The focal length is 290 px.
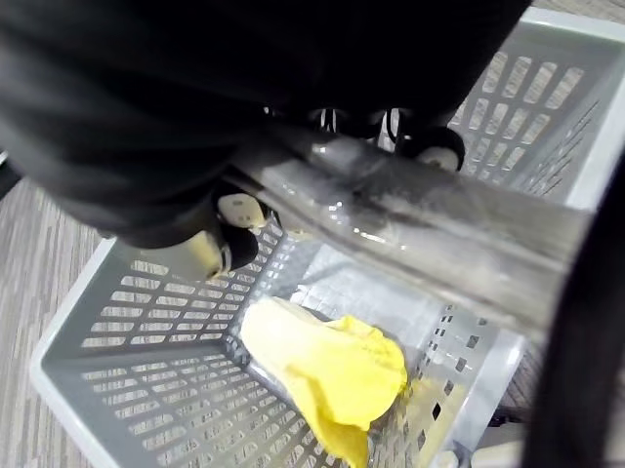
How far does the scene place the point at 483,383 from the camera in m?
0.121

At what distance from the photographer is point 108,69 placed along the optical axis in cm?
4.1

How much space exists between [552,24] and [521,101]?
0.168 ft

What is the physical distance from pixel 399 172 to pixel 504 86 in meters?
0.192

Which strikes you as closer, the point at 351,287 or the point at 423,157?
the point at 423,157

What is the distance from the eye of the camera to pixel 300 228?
8.7cm

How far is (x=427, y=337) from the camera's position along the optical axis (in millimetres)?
299

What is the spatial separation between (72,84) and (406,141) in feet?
0.268

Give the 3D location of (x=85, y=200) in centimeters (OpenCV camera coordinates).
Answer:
(-4.5, -0.9, 6.0)

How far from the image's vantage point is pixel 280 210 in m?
0.078

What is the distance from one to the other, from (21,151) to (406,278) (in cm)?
7.7

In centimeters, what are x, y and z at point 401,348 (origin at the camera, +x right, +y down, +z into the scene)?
(10.1, 10.7, 30.8)

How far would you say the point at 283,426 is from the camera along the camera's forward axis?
0.944ft

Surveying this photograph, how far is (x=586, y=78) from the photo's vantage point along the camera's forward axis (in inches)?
6.48

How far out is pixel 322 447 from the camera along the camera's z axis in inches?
10.94

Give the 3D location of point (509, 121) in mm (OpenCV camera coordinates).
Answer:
(150, -92, 216)

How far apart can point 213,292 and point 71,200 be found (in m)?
0.313

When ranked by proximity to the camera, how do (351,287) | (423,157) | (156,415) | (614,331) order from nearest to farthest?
(614,331), (423,157), (156,415), (351,287)

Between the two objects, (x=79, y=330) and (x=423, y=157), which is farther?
(x=79, y=330)

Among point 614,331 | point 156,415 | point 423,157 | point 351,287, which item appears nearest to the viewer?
point 614,331

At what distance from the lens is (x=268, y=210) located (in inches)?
3.76

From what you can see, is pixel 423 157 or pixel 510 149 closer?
pixel 423 157

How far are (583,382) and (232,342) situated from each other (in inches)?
14.24
